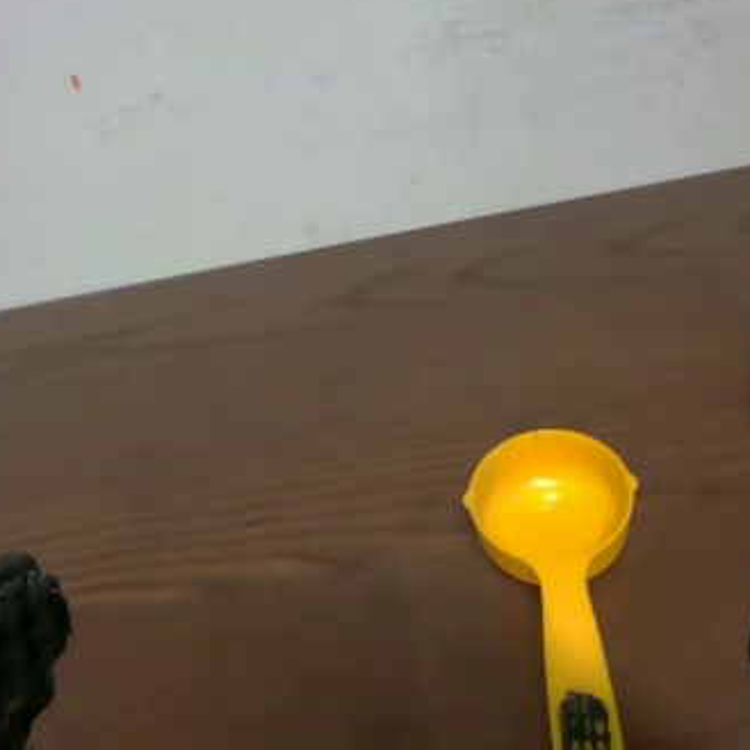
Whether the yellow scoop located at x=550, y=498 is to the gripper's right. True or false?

true

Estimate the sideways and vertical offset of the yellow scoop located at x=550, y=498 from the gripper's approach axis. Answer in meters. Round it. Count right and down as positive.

(0.06, 0.13)

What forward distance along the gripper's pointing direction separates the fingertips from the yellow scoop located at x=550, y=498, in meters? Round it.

0.19

